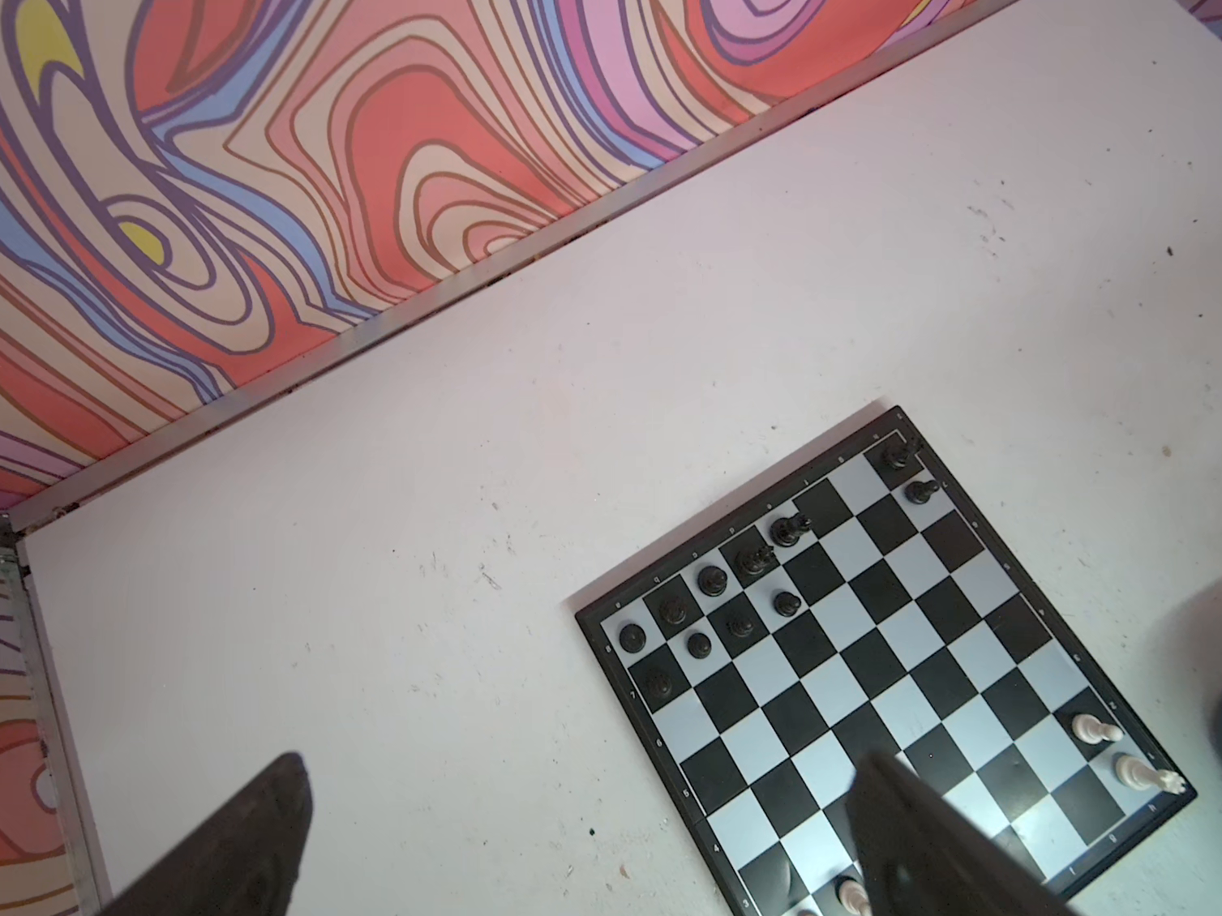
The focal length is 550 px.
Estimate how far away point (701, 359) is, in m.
0.440
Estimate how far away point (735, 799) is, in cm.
34.4
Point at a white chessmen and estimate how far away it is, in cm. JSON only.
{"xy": [1135, 772], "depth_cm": 33.2}
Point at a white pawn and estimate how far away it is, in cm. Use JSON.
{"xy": [1092, 731], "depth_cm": 33.8}
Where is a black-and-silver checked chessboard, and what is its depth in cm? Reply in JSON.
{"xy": [924, 660], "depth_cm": 36.0}
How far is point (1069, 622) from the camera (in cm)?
37.8
